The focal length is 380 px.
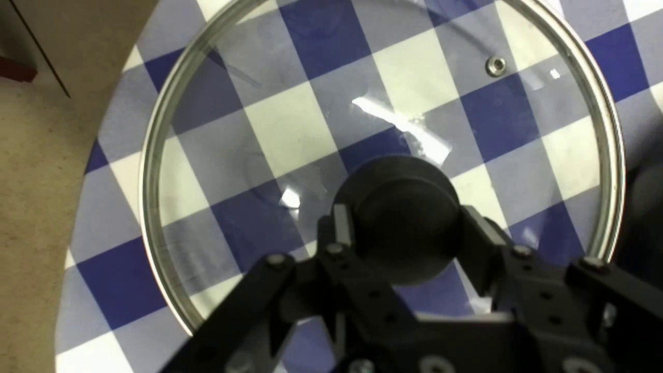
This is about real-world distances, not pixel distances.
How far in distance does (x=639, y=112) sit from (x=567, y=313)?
0.694 feet

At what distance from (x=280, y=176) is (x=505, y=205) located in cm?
13.9

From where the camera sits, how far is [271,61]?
215 millimetres

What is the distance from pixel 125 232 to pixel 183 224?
3.2cm

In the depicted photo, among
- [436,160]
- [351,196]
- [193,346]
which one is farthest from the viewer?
[436,160]

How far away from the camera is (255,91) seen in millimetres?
216

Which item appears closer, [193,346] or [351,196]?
[193,346]

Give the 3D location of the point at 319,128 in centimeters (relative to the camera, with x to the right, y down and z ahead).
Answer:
(-0.8, -3.5, 22.1)

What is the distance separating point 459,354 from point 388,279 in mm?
75

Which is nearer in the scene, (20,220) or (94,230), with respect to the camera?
(94,230)

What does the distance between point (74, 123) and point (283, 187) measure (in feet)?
3.236

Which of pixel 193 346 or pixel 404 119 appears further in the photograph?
pixel 404 119

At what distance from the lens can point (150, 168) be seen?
19.8 centimetres

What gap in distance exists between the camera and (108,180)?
0.214 metres

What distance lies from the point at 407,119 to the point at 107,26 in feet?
3.336

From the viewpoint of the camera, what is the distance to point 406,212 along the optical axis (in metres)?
0.152

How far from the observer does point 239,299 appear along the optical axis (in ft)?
0.327

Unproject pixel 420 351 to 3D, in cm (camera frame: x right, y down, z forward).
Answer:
(1.7, 3.2, 7.5)

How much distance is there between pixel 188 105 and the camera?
0.697ft

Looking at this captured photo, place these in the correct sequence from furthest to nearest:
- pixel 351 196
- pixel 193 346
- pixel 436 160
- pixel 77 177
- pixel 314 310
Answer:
pixel 77 177 > pixel 436 160 > pixel 351 196 > pixel 314 310 > pixel 193 346

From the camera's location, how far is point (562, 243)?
0.237 meters

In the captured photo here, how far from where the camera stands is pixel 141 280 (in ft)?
0.725

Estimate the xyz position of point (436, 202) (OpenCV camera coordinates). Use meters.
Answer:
(0.042, 0.006, 0.153)
